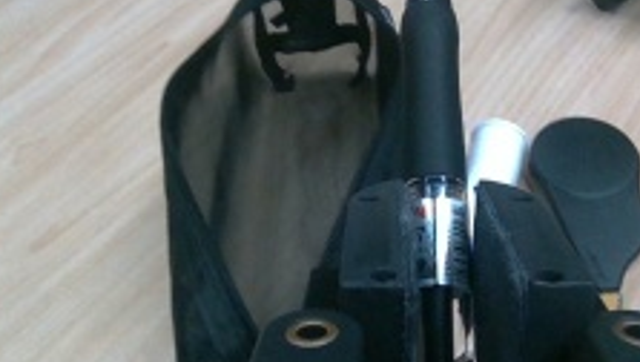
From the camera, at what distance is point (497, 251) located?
86 mm

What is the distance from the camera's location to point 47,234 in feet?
0.996

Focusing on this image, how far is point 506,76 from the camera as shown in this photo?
33.3cm

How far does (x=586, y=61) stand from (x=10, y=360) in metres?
0.312

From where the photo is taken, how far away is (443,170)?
0.111m

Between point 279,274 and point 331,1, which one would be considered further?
point 331,1

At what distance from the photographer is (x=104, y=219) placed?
0.305 m

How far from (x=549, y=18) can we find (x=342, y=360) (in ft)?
1.117

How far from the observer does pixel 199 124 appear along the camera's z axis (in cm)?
25.8

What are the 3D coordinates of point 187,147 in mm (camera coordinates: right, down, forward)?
(-48, -12, 240)

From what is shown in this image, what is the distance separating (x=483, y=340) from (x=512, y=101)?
0.822ft

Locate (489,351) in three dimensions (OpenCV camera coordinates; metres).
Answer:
(0.024, 0.024, 0.086)

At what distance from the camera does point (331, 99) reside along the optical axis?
33.7cm

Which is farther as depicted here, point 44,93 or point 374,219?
point 44,93

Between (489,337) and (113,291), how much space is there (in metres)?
0.222

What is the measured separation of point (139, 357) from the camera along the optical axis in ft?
0.833

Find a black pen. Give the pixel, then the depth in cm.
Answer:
[431, 87], 12.7 cm

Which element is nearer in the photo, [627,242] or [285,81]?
[627,242]

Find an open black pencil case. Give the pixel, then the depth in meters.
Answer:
[248, 173], 0.311 meters
